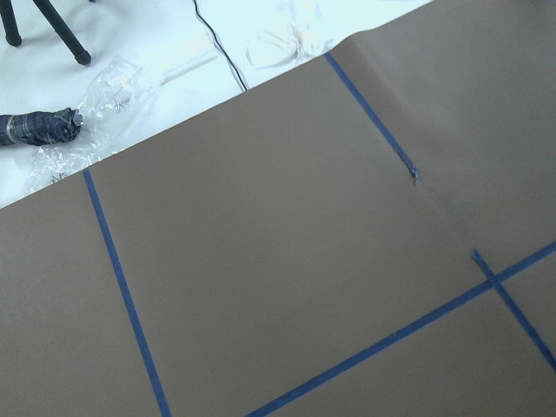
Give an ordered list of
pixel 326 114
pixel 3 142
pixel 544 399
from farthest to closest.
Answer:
pixel 3 142, pixel 326 114, pixel 544 399

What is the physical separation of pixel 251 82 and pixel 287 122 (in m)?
0.192

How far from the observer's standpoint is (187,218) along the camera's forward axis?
53.6 centimetres

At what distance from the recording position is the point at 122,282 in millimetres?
510

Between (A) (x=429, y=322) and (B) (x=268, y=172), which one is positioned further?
(B) (x=268, y=172)

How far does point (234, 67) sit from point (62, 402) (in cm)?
58.6

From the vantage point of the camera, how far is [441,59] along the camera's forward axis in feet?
1.947

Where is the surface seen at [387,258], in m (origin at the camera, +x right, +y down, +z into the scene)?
(0.133, 0.058, 0.491)

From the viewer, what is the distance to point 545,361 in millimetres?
431

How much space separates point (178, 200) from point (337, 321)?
0.261m

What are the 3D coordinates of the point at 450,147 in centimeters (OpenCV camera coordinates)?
(23.0, -8.5, 53.9)

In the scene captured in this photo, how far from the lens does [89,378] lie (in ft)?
1.537

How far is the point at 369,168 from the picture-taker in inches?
21.23

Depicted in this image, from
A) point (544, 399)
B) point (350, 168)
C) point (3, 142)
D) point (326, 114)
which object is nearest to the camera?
point (544, 399)

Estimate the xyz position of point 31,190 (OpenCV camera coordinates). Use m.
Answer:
(-0.417, -0.034, 0.681)

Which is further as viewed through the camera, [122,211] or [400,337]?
[122,211]

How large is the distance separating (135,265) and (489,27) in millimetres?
615

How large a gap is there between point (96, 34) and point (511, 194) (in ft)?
2.625

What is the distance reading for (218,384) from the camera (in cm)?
45.3

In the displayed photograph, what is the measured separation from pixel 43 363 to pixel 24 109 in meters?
0.508

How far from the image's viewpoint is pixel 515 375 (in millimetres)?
429

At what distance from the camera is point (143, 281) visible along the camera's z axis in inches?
20.03

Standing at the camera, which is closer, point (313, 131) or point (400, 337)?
point (400, 337)
